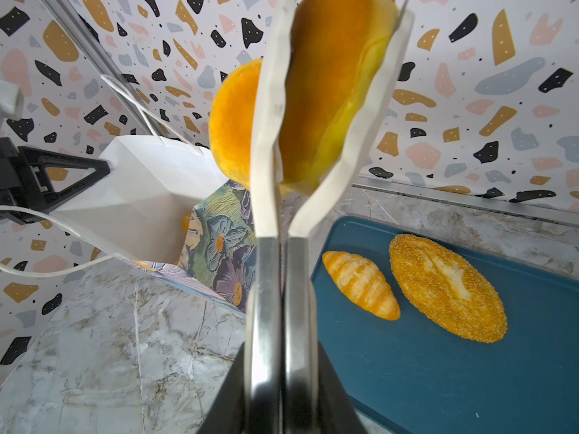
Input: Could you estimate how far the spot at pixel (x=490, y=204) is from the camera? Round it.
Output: Depth: 46 centimetres.
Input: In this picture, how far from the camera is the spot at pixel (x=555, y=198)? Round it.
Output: It's about 42 centimetres away.
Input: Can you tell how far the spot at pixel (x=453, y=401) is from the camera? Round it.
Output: Around 32 centimetres.
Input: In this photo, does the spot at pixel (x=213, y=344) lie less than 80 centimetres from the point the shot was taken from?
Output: Yes.
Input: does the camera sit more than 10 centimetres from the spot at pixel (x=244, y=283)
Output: Yes.
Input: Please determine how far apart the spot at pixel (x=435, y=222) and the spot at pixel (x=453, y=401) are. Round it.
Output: Around 25 centimetres.
